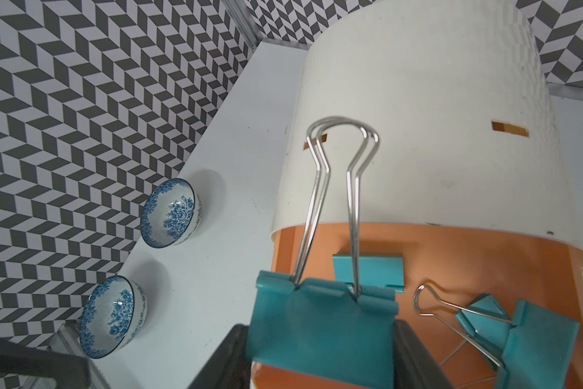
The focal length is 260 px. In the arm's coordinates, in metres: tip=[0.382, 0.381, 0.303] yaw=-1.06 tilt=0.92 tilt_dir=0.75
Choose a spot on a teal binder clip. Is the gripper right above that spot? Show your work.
Teal binder clip: at (322, 334)
Going straight down, the gripper lands at: (309, 330)
Gap right in the image ≈ 0.008 m
Gap up in the image ≈ 0.000 m
Image right, in the arm's axes = (cos(yaw), sin(yaw)) = (cos(-1.06), sin(-1.06)) = (0.489, -0.872)
Image up, in the arm's axes = (-sin(yaw), cos(yaw)) = (0.872, 0.489)
Move = gap right × image right + gap up × image up = 0.008 × (0.489, -0.872) + 0.000 × (0.872, 0.489) = (0.004, -0.007) m
Goal = tip + move = (0.382, 0.381) + (0.004, -0.007) = (0.386, 0.374) m
Length of the move = √(0.004² + (-0.007)²) = 0.008 m
Lined up (within 0.02 m)? 0.008 < 0.02, so yes
